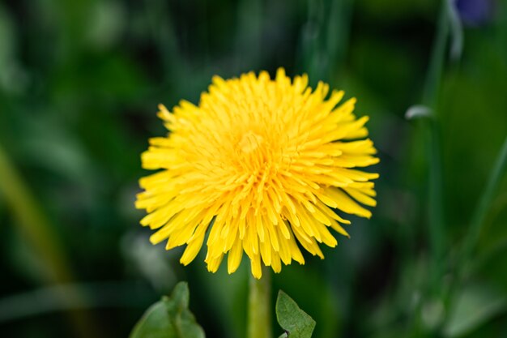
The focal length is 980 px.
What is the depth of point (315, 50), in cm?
19.9
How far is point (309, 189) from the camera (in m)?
0.152
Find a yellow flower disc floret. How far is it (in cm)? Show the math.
Location: (257, 171)
Edges: (136, 203), (371, 142)
Size in pixels = sqrt((371 - 136)**2 + (203 - 142)**2) = 243 px
Actual size ~ 3.9 cm
Distance from the camera = focal length * actual size / size in pixels = 980 * 3.9 / 243 = 15.7 cm
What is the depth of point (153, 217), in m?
0.158
